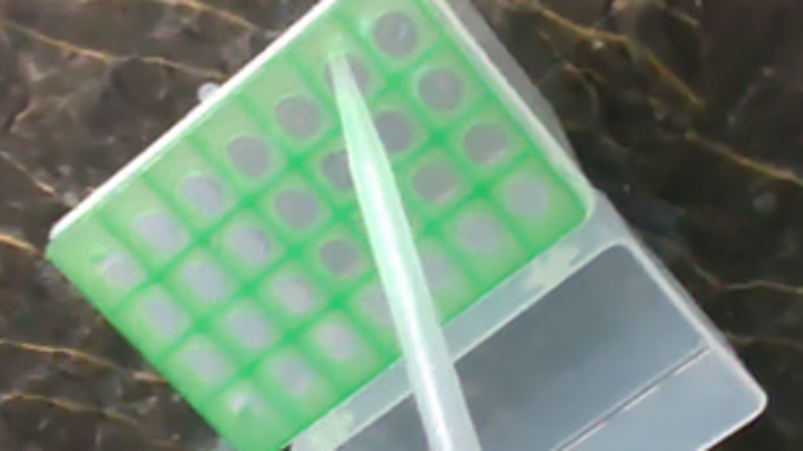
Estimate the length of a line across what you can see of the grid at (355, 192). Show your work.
Actual size ≈ 12.3 cm
Edge pixels: (153, 363), (498, 72)
Size in pixels = √((498 - 153)² + (363 - 72)²) = 451 px
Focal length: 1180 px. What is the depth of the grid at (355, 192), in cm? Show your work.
Distance = focal length · actual size / size in pixels = 1180 · 12.3 / 451 = 32.2 cm
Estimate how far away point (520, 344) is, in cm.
46.2
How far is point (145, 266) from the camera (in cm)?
31.5
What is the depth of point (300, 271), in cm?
31.6
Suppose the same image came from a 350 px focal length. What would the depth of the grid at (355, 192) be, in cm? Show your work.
Distance = focal length · actual size / size in pixels = 350 · 12.3 / 451 = 9.5 cm
